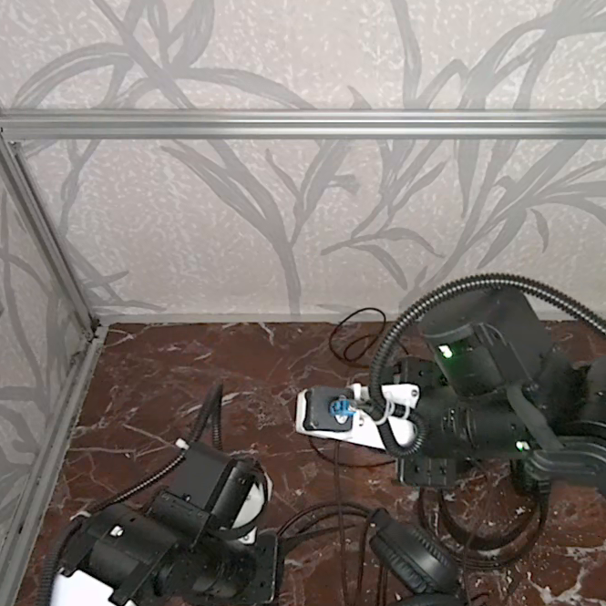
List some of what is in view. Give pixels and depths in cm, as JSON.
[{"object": "aluminium frame crossbar", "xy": [10, 122], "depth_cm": 95.5}]
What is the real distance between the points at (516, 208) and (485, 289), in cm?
72.2
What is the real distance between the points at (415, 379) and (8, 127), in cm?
78.9
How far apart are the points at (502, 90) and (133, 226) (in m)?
0.629
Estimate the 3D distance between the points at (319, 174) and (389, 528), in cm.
60.2
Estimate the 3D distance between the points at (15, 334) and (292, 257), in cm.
46.2
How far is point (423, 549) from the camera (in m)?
0.653
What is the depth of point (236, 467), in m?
0.589
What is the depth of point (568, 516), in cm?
98.9
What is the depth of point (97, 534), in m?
0.506
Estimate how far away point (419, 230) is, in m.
1.135
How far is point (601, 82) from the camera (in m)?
0.945
